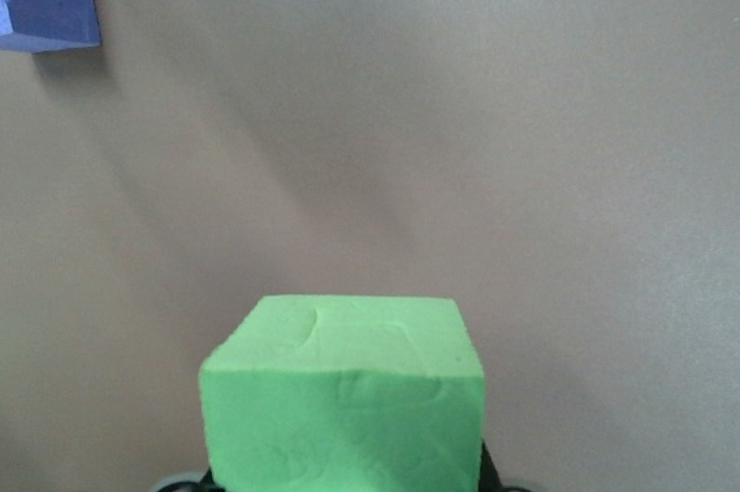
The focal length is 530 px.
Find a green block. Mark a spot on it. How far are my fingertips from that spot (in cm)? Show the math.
Where the fingertips would meet: pixel (360, 464), depth: about 16.4 cm
Green block: pixel (342, 402), depth: about 10.7 cm
Forward = object depth - fingertip depth = 10.7 - 16.4 = -5.7 cm
Right of the fingertips: about 0.0 cm
Down from the fingertips: about -3.4 cm
Straight-line distance = sqrt(forward^2 + right^2 + down^2) = sqrt((-5.7)^2 + 0.0^2 + (-3.4)^2) = 6.6 cm
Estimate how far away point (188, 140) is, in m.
0.325
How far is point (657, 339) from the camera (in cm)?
28.2
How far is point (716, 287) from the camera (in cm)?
26.7
